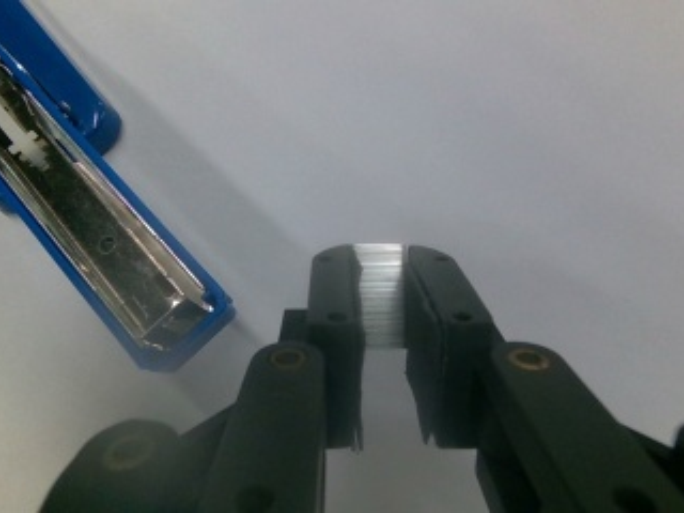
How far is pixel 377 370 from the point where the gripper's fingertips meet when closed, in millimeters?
36

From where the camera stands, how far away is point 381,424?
5.21 inches

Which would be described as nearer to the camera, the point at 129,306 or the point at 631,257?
the point at 129,306

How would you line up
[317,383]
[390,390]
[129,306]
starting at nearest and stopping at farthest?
[317,383] < [129,306] < [390,390]

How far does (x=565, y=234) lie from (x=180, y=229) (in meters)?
0.122

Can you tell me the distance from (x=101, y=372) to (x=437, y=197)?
11.7 centimetres

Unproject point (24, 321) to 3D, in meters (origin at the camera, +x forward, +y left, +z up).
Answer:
(0.144, 0.100, -0.020)

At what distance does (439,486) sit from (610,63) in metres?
0.150

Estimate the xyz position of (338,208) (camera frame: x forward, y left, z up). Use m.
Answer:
(0.150, 0.001, 0.016)

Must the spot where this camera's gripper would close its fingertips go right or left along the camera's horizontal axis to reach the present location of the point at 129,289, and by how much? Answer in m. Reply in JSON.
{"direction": "left", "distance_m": 0.056}

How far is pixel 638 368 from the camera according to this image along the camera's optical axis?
13.3 centimetres

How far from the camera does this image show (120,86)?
0.166m

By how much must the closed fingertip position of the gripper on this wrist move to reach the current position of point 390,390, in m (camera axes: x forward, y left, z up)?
(0.022, -0.006, -0.032)

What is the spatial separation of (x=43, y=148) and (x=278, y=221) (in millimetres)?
68

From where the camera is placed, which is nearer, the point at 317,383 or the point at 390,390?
the point at 317,383

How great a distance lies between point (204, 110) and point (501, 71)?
0.104 m

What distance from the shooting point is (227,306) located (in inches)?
4.28

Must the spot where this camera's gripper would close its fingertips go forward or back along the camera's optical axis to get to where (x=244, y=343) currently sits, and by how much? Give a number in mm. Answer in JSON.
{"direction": "forward", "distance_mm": 27}

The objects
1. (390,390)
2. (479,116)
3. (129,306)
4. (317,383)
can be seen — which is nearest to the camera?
(317,383)

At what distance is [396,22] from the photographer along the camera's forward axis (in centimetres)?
16.8

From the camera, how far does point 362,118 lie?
15.8cm

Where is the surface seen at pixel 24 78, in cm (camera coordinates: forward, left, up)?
(13.0, 9.0, 5.1)

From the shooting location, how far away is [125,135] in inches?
6.31

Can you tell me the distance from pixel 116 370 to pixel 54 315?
2.8 centimetres

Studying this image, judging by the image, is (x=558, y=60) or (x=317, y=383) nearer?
(x=317, y=383)

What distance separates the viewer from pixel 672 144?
0.497ft

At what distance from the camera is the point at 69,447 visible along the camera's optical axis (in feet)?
0.438
